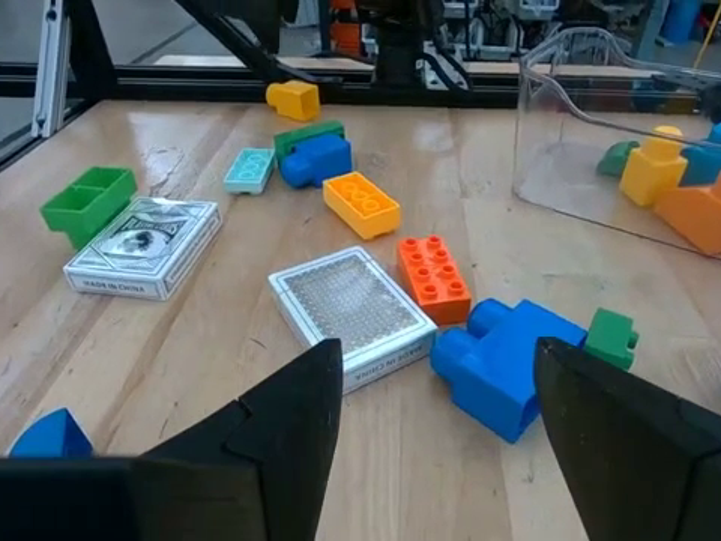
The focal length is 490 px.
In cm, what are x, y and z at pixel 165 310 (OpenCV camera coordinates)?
(-12.2, 2.5, 31.1)

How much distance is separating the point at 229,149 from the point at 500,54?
1.812 meters

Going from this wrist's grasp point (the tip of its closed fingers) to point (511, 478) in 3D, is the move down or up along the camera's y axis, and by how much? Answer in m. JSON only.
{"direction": "down", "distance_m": 0.076}

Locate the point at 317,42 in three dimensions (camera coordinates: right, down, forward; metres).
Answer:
(-0.215, -1.162, 2.481)

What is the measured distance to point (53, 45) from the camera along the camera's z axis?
0.529m

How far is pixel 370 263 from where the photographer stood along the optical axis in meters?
0.313

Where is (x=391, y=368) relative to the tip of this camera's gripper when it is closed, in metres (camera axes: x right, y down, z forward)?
(0.000, 0.035, 0.156)

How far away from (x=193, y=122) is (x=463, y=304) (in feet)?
1.314

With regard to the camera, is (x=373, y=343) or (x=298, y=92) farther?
(x=298, y=92)

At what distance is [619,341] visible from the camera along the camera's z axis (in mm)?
236

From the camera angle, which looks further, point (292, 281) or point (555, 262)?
point (555, 262)

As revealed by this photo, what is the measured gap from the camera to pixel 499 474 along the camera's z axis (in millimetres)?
218

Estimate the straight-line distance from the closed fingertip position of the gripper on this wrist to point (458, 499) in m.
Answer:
0.133

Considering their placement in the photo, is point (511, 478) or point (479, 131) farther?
point (479, 131)

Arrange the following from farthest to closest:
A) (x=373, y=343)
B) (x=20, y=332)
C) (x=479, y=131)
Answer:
(x=479, y=131) > (x=20, y=332) > (x=373, y=343)

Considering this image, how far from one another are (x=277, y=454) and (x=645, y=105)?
637 millimetres

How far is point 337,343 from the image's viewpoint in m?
0.104

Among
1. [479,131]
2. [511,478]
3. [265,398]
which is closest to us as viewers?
[265,398]

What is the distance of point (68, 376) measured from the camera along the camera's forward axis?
0.893ft

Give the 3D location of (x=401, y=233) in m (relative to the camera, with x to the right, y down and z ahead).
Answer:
(0.032, -0.028, 0.370)

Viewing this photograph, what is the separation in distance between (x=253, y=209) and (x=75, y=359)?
0.567 feet

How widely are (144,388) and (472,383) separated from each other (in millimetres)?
172

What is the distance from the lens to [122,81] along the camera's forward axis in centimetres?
59.8

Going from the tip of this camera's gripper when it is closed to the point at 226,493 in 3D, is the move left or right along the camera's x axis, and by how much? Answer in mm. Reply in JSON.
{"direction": "left", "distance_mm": 31}

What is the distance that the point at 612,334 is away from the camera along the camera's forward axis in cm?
24.0

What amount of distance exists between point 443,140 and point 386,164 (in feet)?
0.267

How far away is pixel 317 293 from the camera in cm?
29.1
